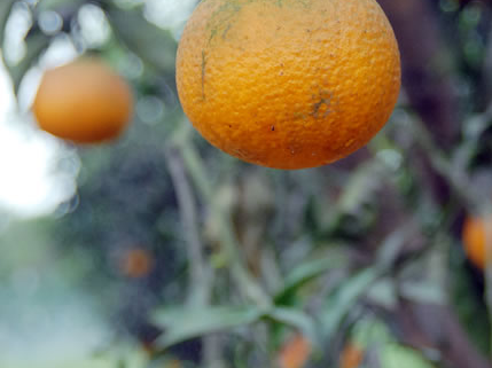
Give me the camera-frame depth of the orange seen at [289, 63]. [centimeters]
Approx. 40.4 centimeters
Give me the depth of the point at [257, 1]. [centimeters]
Approx. 40.6 centimeters
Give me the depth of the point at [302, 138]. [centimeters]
Approx. 41.5 centimeters
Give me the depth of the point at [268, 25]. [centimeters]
Approx. 40.3 centimeters
